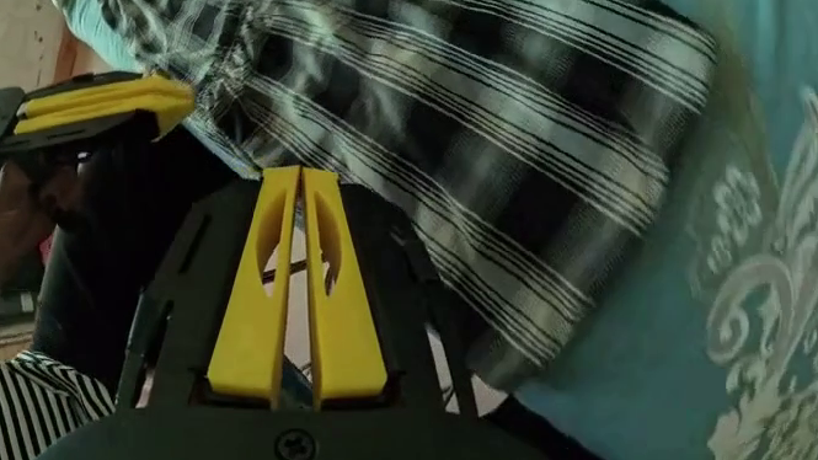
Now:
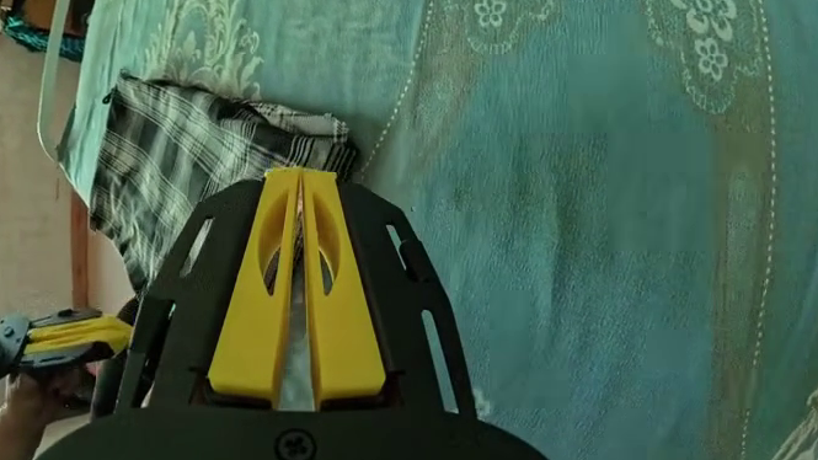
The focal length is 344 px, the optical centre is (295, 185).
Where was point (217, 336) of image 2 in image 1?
on the gripper
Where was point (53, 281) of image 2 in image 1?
hidden
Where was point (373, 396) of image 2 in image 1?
on the gripper
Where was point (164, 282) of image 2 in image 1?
on the gripper
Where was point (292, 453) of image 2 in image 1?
on the gripper
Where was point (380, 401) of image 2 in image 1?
on the gripper
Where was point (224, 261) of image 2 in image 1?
on the gripper
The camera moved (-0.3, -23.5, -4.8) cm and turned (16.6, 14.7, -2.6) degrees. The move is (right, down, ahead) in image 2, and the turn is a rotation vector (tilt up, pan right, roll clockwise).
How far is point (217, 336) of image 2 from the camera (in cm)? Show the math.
Same point in image 1: it moves with the camera, so can't triangulate
Depth ≈ 6.7 cm
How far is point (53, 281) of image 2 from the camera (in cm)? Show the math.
Same point in image 1: hidden, so can't triangulate
Depth ≈ 275.0 cm
